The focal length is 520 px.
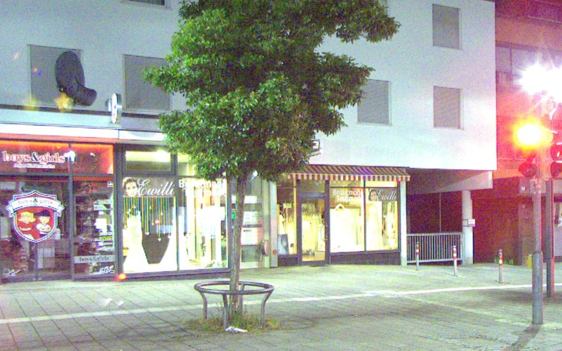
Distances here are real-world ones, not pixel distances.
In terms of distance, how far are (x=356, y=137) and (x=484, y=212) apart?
27.5 ft

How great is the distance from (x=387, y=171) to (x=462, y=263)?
4702 millimetres

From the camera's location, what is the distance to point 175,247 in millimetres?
12217

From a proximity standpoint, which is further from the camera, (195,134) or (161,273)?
(161,273)

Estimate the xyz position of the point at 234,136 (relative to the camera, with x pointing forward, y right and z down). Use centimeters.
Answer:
(658, -60, -46)

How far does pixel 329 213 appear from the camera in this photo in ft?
64.8

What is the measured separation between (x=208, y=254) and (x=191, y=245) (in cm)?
157

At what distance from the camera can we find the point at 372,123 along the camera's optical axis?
18.5 meters

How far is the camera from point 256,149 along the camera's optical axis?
22.4ft

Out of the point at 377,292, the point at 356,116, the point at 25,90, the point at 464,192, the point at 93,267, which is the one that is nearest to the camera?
the point at 377,292

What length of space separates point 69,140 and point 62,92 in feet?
3.86

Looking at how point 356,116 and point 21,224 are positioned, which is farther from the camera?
point 356,116

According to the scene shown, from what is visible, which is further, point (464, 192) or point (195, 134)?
point (464, 192)

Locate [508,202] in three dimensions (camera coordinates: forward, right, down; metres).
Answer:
(22.04, 9.54, 1.11)

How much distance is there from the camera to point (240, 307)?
8.47 metres

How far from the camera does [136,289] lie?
393 inches

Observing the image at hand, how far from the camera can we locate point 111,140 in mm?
11610

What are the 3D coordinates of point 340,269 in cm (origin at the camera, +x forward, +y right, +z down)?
(1503, 175, 265)

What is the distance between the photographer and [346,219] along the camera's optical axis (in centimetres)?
2005

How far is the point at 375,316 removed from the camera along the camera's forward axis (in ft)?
26.9

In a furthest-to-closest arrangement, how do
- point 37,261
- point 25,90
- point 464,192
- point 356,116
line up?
point 464,192 > point 356,116 > point 25,90 > point 37,261

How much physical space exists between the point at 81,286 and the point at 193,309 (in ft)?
10.3

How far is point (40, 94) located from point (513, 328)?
12650 mm
